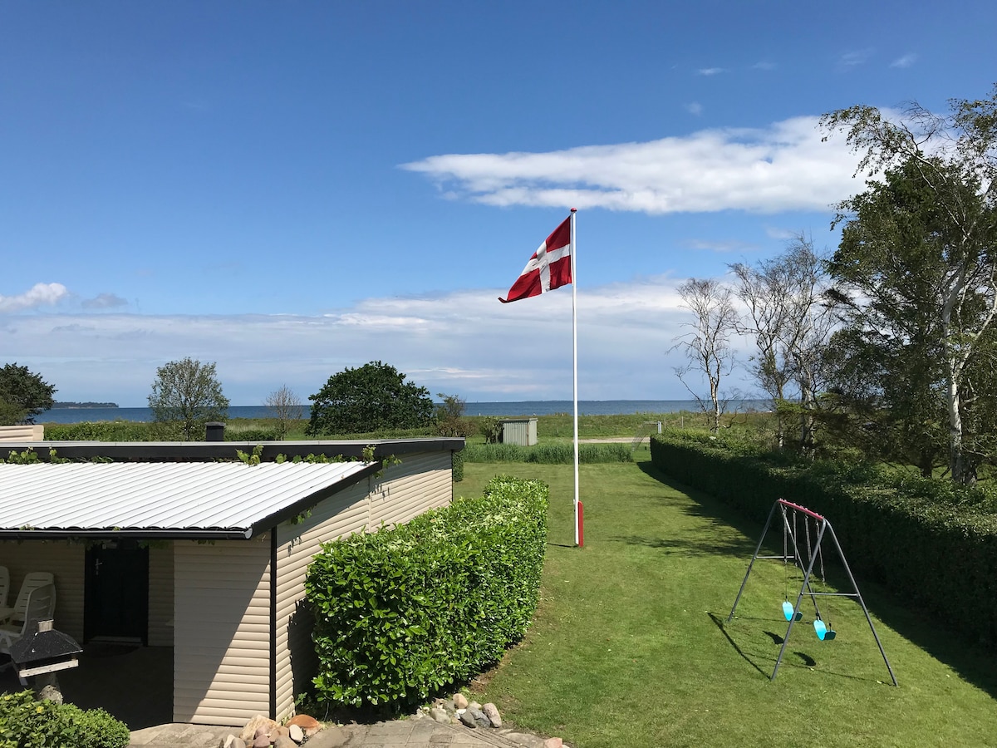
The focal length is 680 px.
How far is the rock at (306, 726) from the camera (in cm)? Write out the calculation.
Edge pixels: (293, 716), (318, 731)
Physical size ≈ 29.1 cm
Size in pixels = √((318 - 293)² + (731 - 716)²) = 29 px
Depth = focal length · physical size / size in pixels = 680 · 29.1 / 29 = 682.3 cm
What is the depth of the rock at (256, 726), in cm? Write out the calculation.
Edge pixels: (239, 737), (277, 737)
Physical size ≈ 37.4 cm
Size in pixels = 277 - 239 = 38 px
Depth = focal length · physical size / size in pixels = 680 · 37.4 / 38 = 669.3 cm
